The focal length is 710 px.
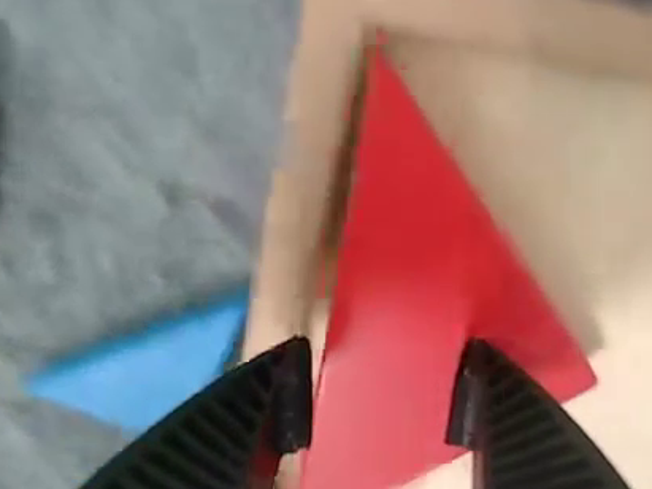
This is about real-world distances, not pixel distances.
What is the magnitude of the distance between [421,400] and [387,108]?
53mm

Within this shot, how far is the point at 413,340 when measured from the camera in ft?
0.41

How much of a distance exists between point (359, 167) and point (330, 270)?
0.075 feet

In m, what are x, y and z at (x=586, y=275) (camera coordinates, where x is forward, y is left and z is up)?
(0.127, -0.047, -0.006)

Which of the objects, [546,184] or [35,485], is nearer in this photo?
[546,184]

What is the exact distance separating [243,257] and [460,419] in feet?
0.16

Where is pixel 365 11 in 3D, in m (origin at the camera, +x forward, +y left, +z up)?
(0.109, -0.006, 0.035)

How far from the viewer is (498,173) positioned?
0.12 m

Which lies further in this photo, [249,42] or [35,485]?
[35,485]

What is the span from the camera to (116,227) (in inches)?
5.36

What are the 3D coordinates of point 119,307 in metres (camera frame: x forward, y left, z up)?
(0.142, 0.040, -0.012)

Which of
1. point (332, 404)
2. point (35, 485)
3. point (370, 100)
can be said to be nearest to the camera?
point (370, 100)

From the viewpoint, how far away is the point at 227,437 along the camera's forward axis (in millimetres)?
99

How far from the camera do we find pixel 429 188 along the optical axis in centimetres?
11.5

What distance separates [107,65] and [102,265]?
0.123 ft

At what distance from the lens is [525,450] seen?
0.10 metres

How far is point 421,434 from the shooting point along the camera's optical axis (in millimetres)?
132

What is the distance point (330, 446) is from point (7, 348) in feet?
0.22

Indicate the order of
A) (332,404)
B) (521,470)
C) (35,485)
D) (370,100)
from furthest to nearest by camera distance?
1. (35,485)
2. (332,404)
3. (370,100)
4. (521,470)

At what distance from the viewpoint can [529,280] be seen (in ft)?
0.39

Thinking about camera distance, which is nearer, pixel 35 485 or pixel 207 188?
pixel 207 188

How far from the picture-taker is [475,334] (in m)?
0.12

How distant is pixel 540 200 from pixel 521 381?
0.108ft
